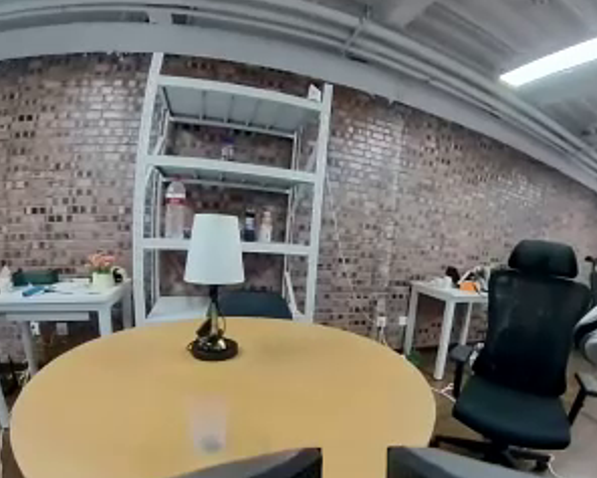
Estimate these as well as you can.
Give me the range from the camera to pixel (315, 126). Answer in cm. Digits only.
247
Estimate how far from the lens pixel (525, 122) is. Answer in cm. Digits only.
269
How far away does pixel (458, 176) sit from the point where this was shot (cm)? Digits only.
289
